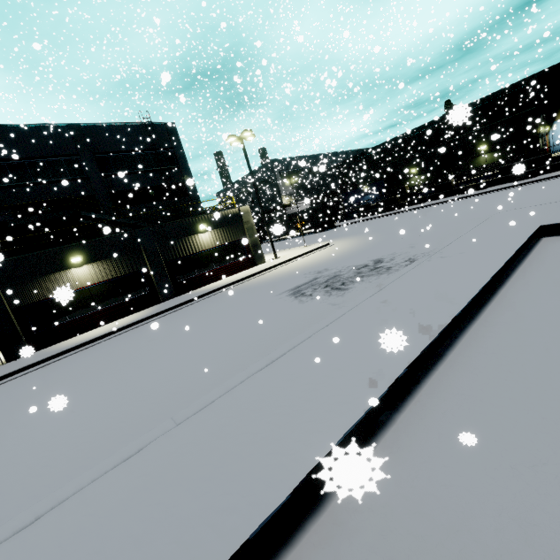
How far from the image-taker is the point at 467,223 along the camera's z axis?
16.1 m

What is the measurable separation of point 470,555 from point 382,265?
1068cm

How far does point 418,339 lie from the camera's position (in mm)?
5170

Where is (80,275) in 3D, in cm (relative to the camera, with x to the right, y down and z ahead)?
(-1154, -25, 1629)

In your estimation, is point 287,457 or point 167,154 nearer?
point 287,457

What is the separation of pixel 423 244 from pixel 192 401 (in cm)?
1286

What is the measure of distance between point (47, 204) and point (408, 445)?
27.7 meters

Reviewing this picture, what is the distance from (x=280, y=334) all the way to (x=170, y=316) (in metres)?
9.08

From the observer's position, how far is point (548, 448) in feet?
10.2

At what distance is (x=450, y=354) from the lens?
17.2 ft

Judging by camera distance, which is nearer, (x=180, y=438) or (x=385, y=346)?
(x=385, y=346)

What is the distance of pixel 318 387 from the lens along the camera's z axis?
15.1ft

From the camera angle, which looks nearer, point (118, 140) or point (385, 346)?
point (385, 346)

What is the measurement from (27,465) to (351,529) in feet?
20.0

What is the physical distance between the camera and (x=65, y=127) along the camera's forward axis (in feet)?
73.9

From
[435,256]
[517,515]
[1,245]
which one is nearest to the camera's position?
[517,515]

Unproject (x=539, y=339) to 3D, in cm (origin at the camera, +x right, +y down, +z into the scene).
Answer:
(452, 104, 496)

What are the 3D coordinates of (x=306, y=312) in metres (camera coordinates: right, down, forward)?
(0.86, 1.07, 9.20)

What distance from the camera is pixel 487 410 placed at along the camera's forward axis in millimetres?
3841

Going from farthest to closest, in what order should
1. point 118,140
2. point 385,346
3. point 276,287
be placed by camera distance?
point 118,140
point 276,287
point 385,346

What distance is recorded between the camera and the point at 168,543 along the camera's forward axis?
2806 mm

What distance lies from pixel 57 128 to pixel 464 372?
1185 inches

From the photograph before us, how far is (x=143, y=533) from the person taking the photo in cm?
299
